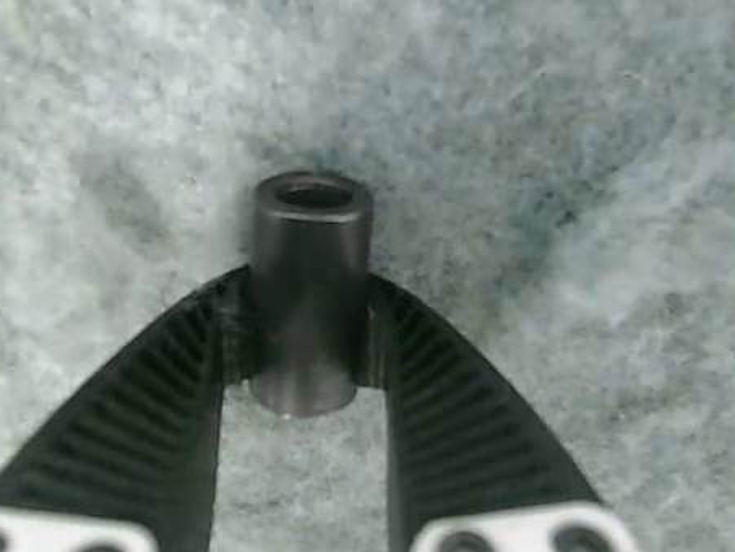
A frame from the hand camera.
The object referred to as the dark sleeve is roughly 0.038 meters long.
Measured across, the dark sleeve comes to 0.017 meters.
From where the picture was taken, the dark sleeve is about 0.104 meters away.
